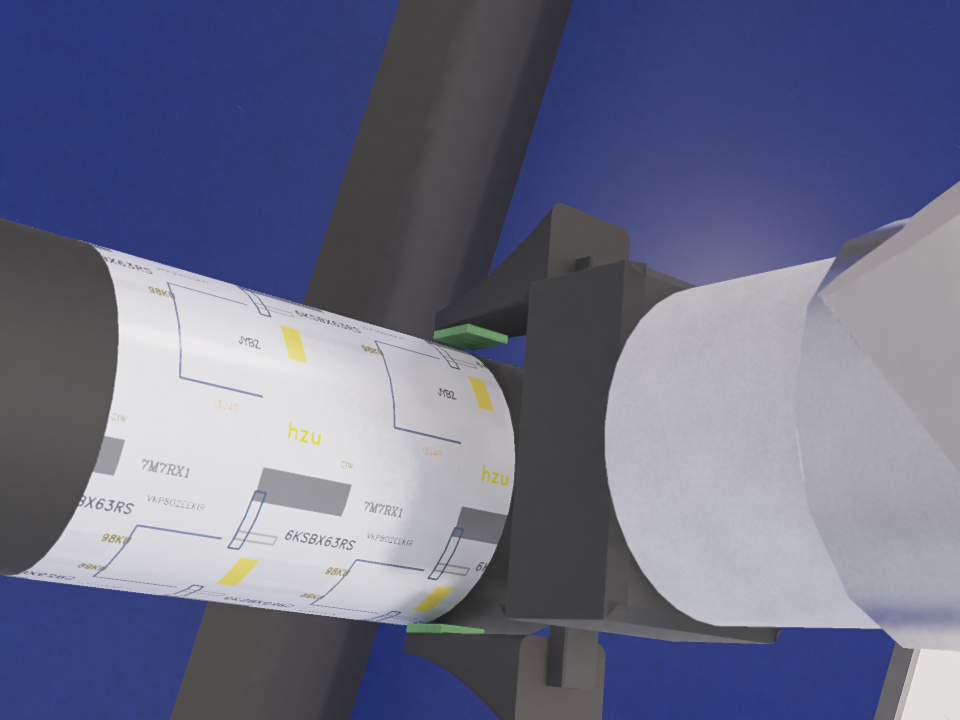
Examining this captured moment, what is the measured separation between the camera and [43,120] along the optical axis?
4.982 feet

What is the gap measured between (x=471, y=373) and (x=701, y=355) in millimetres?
104

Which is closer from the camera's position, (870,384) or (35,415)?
(870,384)

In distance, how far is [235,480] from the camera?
0.30m

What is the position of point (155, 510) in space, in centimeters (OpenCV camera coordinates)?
(-6.8, 3.2, 29.6)

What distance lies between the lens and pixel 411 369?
0.34 meters

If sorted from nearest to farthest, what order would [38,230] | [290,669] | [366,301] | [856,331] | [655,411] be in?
1. [856,331]
2. [655,411]
3. [38,230]
4. [366,301]
5. [290,669]

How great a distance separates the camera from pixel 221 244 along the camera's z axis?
1509 mm

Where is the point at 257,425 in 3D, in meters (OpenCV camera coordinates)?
(-0.049, 0.014, 0.306)

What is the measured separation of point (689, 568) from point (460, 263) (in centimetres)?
64.4

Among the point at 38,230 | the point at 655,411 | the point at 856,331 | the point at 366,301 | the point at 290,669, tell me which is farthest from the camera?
the point at 290,669

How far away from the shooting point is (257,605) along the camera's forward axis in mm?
341

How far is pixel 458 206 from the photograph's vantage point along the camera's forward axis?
724mm

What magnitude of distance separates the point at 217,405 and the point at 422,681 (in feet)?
4.00

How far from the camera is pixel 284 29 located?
1.53 meters

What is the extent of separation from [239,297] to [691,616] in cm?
12.5

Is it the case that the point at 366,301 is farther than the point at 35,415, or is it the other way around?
the point at 366,301

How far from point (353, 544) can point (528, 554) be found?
0.154 ft

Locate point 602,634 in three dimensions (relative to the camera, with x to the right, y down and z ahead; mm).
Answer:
(129, 289, 1480)

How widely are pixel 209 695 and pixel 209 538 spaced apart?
0.15m

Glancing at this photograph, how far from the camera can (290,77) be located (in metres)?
1.52

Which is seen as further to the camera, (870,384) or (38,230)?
(38,230)

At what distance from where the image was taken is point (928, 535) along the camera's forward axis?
0.23 meters
